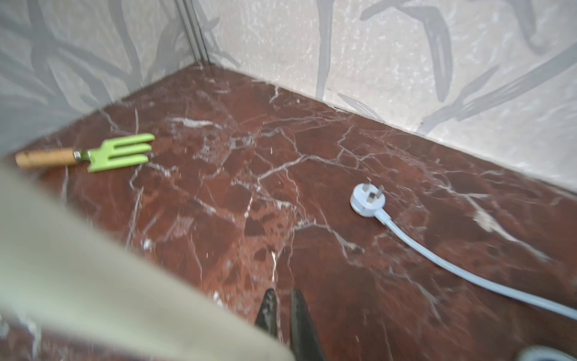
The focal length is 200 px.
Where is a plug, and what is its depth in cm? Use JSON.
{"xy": [367, 197], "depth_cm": 23.8}
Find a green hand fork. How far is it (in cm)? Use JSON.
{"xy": [119, 153], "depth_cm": 33.8}
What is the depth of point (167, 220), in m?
0.26
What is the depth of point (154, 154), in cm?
33.9
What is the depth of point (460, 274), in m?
0.20
